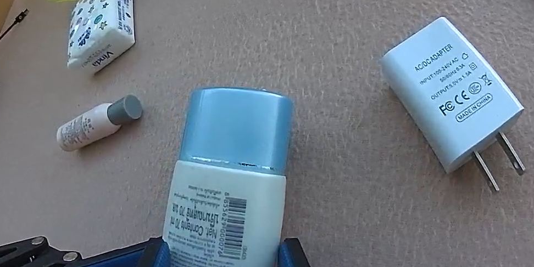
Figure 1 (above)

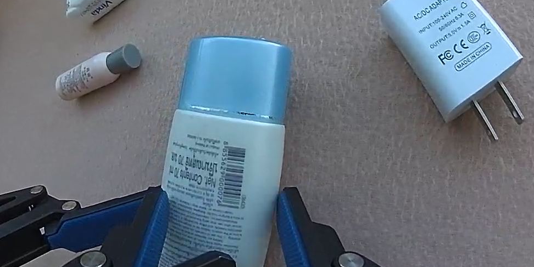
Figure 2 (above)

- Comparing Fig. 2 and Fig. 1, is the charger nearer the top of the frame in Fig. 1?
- No.
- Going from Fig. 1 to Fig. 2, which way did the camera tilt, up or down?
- Down.
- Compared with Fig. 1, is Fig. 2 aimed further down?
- Yes.
